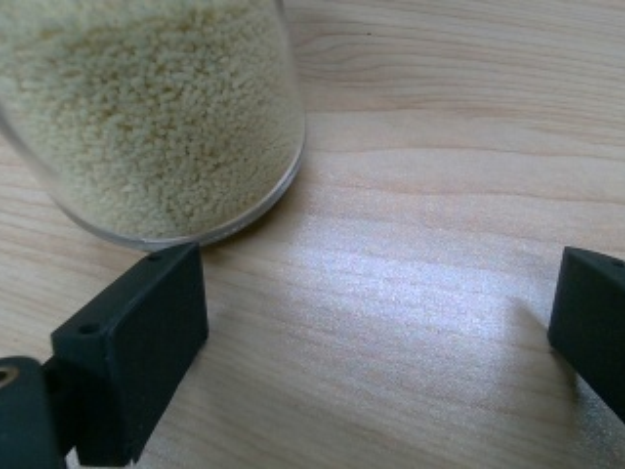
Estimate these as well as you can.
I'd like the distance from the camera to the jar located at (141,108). 0.053 m
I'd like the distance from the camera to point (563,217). 0.083 m
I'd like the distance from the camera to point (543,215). 0.084 m
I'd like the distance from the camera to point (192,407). 0.070 m
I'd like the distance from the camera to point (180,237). 0.072 m
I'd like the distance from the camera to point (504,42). 0.112 m
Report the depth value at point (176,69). 0.052 m
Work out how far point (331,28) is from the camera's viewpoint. 0.118 m
